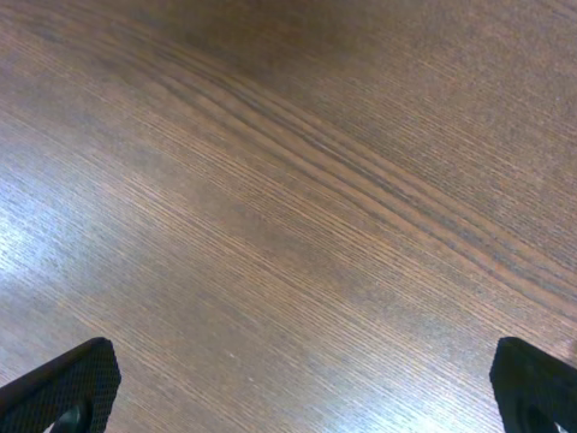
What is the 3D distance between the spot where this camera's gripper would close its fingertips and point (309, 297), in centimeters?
17.2

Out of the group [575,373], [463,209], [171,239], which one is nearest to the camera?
[575,373]

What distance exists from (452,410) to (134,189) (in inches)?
10.47

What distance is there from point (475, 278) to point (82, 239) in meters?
0.278

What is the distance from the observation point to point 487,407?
24.7cm

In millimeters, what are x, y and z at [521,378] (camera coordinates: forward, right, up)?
(79, 49, -34)

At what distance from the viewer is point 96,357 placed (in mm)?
90

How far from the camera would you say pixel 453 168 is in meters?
0.254

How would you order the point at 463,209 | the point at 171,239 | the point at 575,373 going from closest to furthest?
the point at 575,373, the point at 463,209, the point at 171,239

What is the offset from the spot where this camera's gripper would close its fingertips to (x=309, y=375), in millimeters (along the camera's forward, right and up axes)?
(169, 12, -73)

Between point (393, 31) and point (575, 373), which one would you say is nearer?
point (575, 373)

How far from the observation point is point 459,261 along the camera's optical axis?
0.827 feet

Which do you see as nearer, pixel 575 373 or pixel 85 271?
pixel 575 373

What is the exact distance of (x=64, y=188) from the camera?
29.4 cm

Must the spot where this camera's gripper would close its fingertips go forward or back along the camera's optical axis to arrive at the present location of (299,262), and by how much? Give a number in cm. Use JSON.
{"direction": "forward", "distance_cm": 17.2}

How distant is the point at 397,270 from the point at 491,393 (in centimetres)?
9.9

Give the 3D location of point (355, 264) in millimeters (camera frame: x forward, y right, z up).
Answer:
(262, 45, -32)

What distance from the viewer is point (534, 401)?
0.075m

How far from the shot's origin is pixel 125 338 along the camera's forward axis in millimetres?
284

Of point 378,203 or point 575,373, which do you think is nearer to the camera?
point 575,373

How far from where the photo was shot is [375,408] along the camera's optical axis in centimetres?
25.7

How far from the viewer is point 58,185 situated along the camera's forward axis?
29.4cm

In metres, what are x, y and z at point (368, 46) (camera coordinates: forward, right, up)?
(0.265, 0.055, 0.117)

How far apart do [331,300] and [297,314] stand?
0.082 ft

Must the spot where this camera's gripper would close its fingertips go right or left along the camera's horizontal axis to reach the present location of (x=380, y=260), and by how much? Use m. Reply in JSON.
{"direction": "right", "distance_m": 0.059}

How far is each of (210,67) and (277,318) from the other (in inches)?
7.20

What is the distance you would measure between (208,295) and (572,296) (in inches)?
9.44
